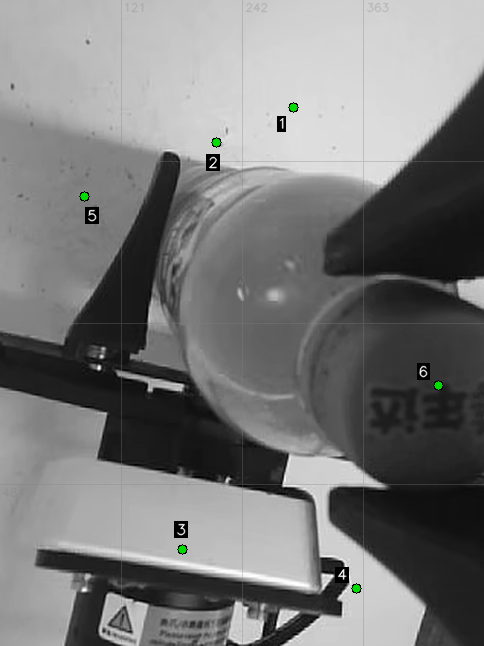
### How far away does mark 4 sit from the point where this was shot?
Approximately 40.8 centimetres

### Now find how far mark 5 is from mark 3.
Approximately 19.6 centimetres

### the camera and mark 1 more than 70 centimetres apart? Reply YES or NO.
NO

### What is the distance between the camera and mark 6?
Approximately 10.3 centimetres

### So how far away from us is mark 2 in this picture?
Approximately 33.2 centimetres

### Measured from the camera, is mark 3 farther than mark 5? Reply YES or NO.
NO

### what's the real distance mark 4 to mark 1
Approximately 25.4 centimetres

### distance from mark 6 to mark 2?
Approximately 24.7 centimetres

